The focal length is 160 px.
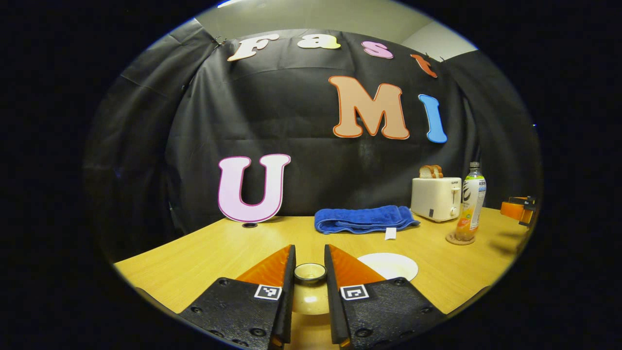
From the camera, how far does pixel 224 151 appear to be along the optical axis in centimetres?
57.1

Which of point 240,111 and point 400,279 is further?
point 240,111

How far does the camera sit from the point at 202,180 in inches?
20.59

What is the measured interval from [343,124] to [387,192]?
0.349 metres

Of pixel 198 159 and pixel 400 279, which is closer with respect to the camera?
pixel 400 279

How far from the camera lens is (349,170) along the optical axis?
57.8 cm

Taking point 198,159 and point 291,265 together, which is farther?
point 198,159

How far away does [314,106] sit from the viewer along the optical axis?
55.9cm

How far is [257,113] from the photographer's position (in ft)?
1.890

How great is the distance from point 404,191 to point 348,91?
1.702 ft

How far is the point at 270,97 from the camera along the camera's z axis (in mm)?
565

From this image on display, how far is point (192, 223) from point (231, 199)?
251mm

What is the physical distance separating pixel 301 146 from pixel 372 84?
458 mm

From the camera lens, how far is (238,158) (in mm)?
585

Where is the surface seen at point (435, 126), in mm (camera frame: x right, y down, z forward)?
(584, -265, 518)

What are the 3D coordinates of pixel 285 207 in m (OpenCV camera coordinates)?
(-0.098, 0.139, 0.600)

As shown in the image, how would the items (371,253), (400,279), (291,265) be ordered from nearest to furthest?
(400,279) → (291,265) → (371,253)

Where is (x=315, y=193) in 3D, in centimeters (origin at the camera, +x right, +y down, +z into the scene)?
(1.9, 7.3, 59.4)

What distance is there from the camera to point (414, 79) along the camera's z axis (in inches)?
20.52

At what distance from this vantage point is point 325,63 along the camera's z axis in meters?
0.540

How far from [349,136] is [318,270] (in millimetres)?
537

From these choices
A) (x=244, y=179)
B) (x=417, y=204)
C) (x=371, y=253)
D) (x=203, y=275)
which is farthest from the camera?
(x=244, y=179)

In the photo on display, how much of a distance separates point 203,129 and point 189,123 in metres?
0.085
